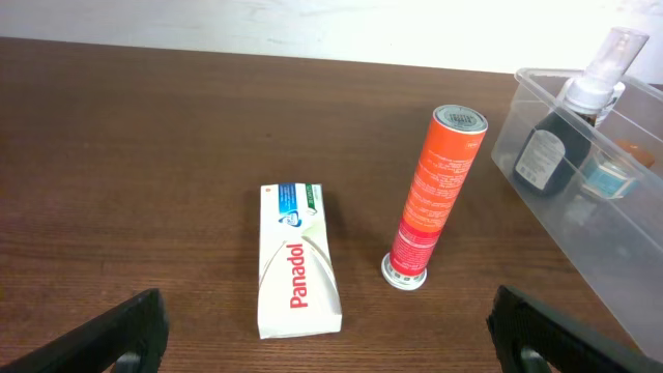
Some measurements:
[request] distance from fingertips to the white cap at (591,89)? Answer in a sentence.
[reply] The gap between the jaw tips and the white cap at (591,89) is about 30.3 cm.
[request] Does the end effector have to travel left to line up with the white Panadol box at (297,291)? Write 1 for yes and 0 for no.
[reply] 1
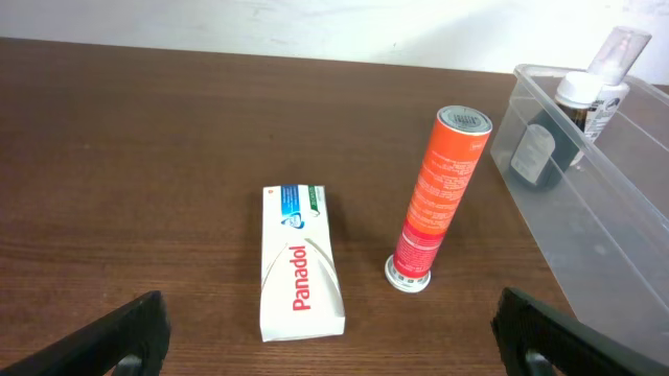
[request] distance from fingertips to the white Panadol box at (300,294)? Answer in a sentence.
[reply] The gap between the jaw tips and the white Panadol box is about 12.2 cm.
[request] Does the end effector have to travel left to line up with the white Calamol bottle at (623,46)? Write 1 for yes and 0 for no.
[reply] 0
